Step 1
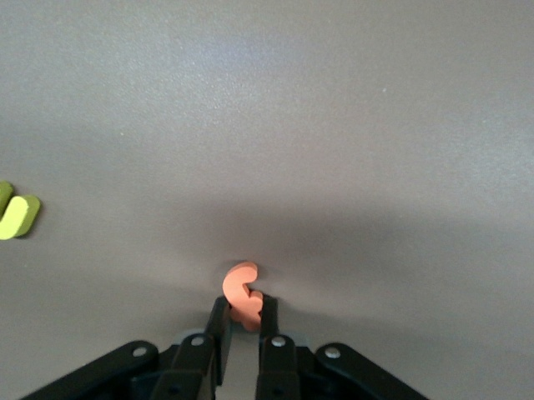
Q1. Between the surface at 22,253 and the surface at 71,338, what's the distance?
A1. roughly 49mm

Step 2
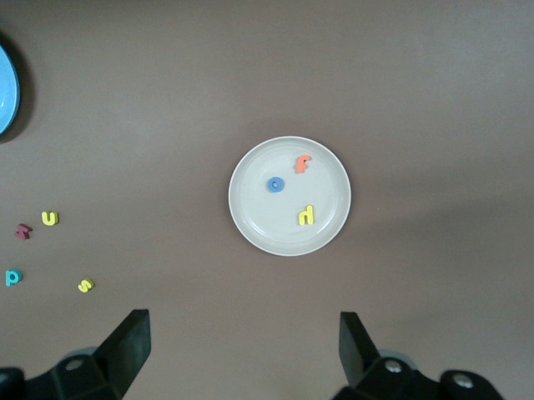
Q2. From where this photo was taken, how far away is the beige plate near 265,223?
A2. roughly 555mm

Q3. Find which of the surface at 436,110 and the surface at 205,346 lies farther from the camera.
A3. the surface at 205,346

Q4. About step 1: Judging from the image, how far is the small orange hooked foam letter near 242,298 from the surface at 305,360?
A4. roughly 46mm

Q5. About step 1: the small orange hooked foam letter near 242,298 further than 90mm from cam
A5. yes

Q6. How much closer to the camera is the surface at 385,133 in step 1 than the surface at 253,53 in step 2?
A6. 357mm

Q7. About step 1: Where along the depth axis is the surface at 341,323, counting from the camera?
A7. roughly 162mm

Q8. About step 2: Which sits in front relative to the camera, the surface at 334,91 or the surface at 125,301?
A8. the surface at 334,91

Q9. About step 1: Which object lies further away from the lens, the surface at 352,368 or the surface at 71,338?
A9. the surface at 71,338

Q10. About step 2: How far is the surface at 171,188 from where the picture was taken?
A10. roughly 559mm

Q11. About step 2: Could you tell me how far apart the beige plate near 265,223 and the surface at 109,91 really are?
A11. roughly 342mm

